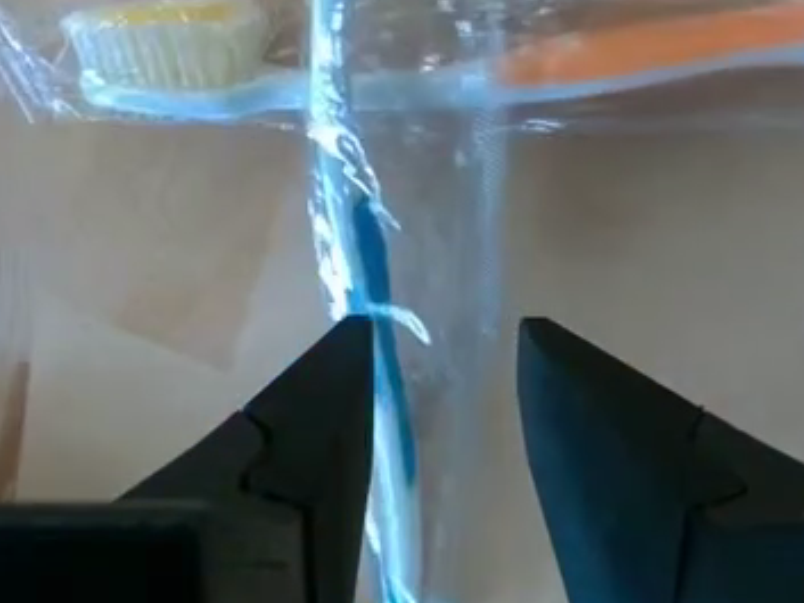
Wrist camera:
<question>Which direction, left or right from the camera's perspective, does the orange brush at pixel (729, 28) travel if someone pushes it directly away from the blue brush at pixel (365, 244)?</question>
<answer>Right</answer>
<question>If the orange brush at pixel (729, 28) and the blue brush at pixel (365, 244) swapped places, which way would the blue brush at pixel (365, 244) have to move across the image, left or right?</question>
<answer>Right</answer>
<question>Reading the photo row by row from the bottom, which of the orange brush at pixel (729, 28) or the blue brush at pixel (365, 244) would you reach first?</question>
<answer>The blue brush</answer>
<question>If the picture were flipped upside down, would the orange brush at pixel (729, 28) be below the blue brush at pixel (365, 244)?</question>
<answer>Yes</answer>
